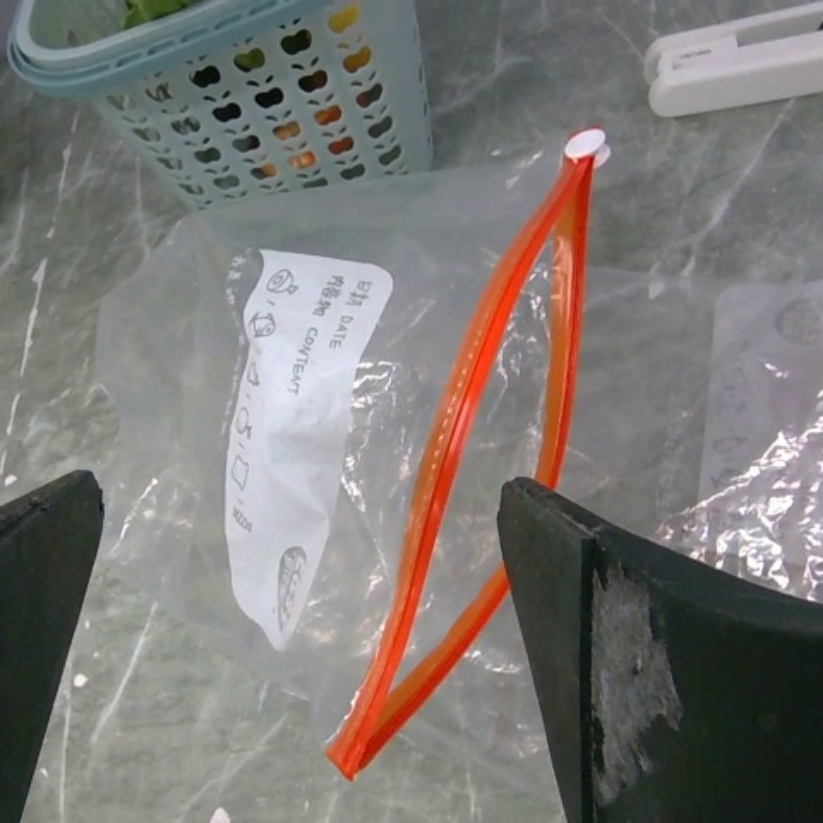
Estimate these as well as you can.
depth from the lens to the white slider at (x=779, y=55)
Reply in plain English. Along the camera's viewing axis, the white slider at (x=779, y=55) is 34.8 cm out.
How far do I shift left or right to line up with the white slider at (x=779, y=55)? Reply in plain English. Measured sideways from the fingers, the position of the white slider at (x=779, y=55) is 24.0 cm right.
